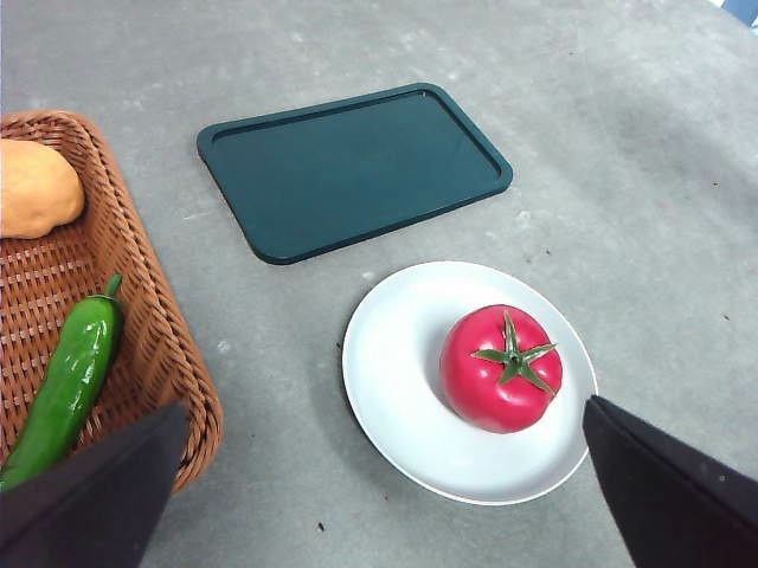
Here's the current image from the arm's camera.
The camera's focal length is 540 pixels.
In image coordinates, is the tomato located at 501,372 located right or left of the basket located at 51,271?
right

right or left: where does the plate located at 469,464 have to go to get to the basket located at 51,271?
left

in this photo, which way does the green pepper located at 77,366 have to slide to end up at the tomato located at 501,372: right or left?
right

For grasp planning: is the width of the tomato located at 501,372 less than 20 cm? True or false?
True

Up or down: where is the green pepper located at 77,366 in the image relative to the plate located at 469,464?
up

vertically in the picture, does the plate located at 469,464 go down or up to reach the basket located at 51,271?
up

